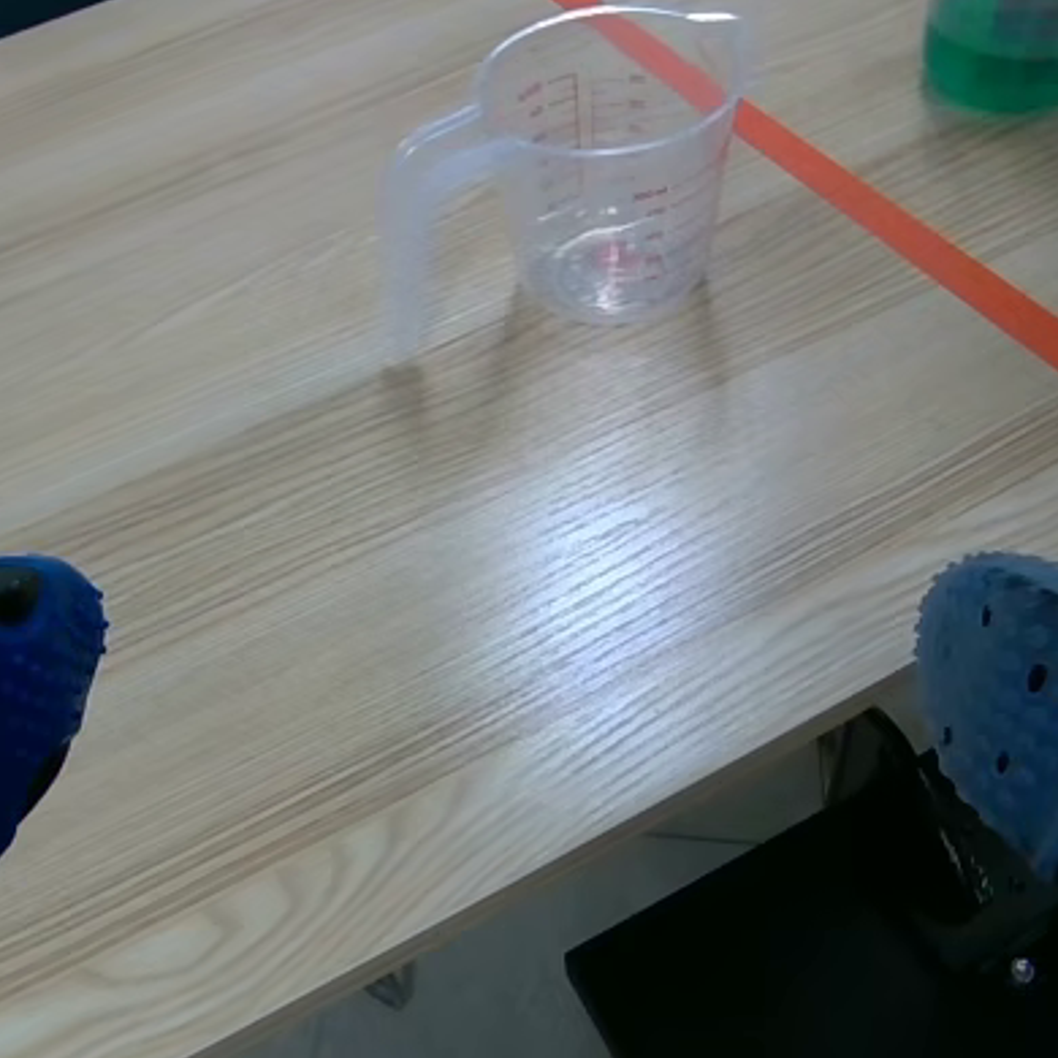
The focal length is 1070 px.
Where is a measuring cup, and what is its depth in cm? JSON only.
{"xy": [600, 158], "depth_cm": 33.9}
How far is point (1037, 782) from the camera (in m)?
0.09
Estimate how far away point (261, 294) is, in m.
0.45
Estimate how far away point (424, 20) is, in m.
0.57
